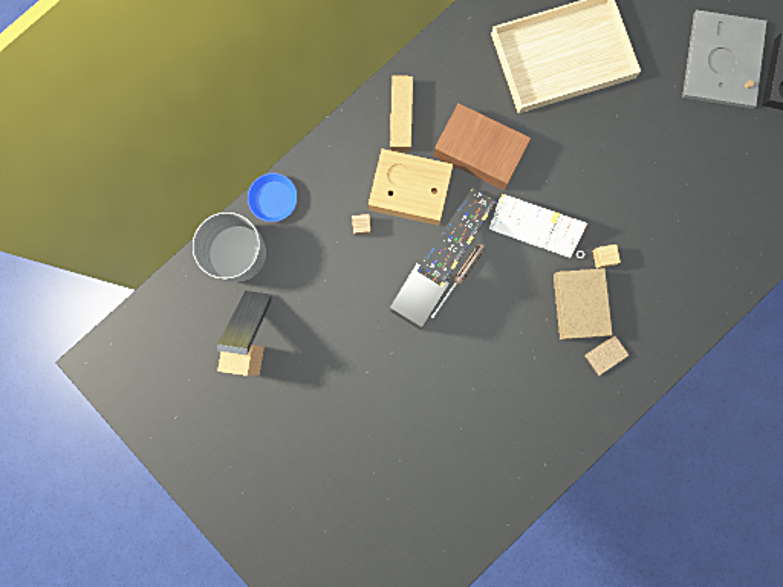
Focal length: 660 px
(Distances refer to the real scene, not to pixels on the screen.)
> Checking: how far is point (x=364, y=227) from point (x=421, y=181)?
Roughly 0.119 m.
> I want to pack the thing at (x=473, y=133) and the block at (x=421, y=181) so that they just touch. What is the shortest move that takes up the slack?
Roughly 0.010 m.
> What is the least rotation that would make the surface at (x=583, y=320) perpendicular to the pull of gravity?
Roughly 0 degrees.
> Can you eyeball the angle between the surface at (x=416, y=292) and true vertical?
Roughly 90 degrees.
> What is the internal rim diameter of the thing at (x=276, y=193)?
Roughly 0.080 m.
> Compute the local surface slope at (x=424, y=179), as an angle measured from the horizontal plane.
Roughly 1 degree.
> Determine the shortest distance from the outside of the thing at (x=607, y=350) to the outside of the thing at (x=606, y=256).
Roughly 0.113 m.
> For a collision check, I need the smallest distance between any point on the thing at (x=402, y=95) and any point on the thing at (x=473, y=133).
Roughly 0.039 m.
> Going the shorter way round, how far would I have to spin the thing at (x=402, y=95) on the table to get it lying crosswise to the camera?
Roughly 88 degrees.
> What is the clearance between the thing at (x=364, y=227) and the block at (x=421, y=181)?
Roughly 0.013 m.
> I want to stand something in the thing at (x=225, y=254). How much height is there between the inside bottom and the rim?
Roughly 0.072 m.
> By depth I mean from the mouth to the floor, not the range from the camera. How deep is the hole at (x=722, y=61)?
Roughly 0.004 m.
